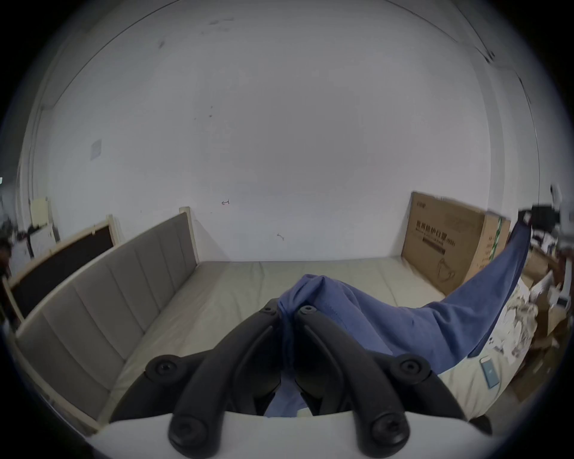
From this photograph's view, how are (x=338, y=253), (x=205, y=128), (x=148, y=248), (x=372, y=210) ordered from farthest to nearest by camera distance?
(x=338, y=253)
(x=372, y=210)
(x=205, y=128)
(x=148, y=248)

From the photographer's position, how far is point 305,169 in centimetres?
92.4

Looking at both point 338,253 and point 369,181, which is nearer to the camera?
point 369,181

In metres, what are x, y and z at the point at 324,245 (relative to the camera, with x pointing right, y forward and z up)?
(0.241, 1.074, -0.100)

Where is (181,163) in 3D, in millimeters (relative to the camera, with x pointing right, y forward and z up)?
(-660, 880, 415)

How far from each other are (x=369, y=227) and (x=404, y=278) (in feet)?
1.318

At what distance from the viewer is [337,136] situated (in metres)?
0.861

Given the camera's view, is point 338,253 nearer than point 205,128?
No

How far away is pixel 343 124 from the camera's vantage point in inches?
32.93

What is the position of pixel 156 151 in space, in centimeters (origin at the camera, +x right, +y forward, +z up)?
(-86.7, 83.5, 52.9)

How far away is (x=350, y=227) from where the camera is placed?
3.418 ft

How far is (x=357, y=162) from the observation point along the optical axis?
91.1 cm

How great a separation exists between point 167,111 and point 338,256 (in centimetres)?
152.4

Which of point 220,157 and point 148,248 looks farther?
point 220,157

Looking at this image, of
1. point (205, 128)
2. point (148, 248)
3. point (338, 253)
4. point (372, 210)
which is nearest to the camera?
point (148, 248)

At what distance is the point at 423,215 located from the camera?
2.864 ft

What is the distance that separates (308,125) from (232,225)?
746 millimetres

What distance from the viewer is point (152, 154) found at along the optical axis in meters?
0.840

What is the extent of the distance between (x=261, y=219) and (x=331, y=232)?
1.459 ft

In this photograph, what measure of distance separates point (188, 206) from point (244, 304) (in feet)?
2.318

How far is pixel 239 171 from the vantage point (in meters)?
0.916

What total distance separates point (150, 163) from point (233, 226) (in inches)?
29.89

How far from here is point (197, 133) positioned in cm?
82.6
